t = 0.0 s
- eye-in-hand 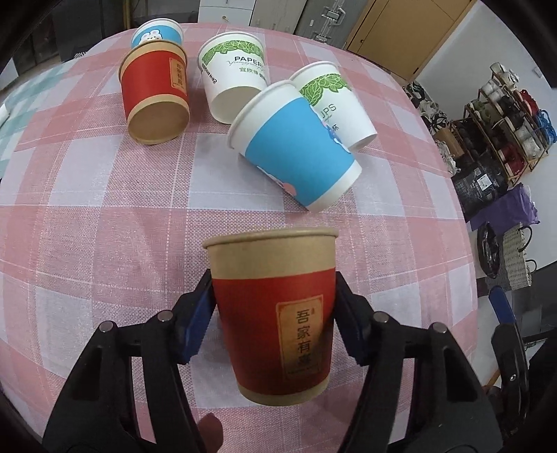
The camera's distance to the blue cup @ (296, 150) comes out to 0.132 metres.
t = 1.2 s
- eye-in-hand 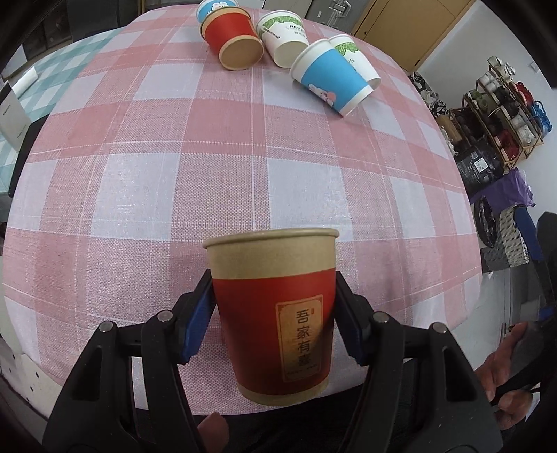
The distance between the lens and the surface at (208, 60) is 0.222 metres.
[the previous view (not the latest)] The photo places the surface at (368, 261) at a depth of 0.179 metres.
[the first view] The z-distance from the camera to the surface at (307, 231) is 0.084 metres.
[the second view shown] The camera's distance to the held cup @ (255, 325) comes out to 0.081 metres.
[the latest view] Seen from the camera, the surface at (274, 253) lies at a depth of 0.080 metres.
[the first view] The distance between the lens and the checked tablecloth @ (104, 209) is 0.134 metres.
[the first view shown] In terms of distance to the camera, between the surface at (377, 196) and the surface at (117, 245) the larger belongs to the surface at (377, 196).
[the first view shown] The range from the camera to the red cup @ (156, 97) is 0.122 metres.
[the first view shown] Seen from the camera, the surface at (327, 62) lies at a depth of 0.160 metres.
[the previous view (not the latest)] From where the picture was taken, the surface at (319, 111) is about 0.166 metres away.
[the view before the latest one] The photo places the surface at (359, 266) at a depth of 0.174 metres.
